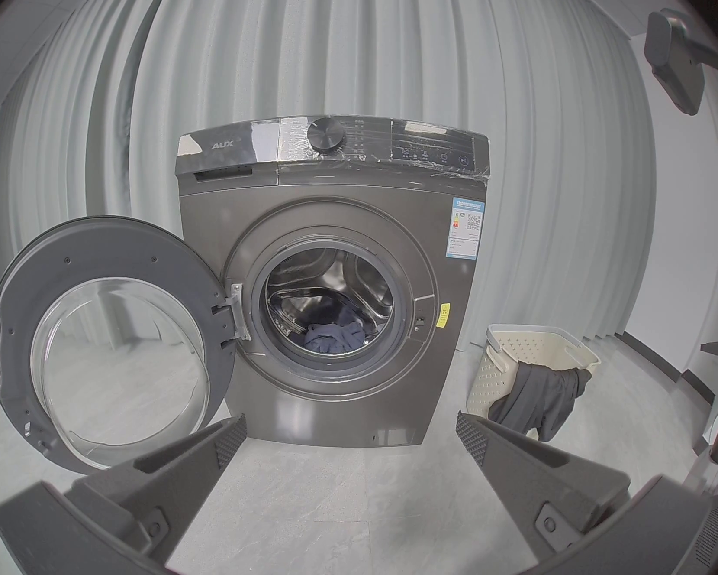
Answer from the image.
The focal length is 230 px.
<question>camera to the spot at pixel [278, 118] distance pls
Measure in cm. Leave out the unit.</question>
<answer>32.6</answer>
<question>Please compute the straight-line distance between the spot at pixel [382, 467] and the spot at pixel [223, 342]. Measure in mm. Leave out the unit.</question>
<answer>573</answer>
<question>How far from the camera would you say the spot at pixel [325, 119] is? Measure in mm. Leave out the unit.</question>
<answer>320</answer>
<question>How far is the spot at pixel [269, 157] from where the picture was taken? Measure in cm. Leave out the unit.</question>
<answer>33.4</answer>
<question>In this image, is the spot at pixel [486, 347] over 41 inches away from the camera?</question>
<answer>No.</answer>
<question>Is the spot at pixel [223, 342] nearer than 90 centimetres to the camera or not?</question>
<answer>Yes.</answer>
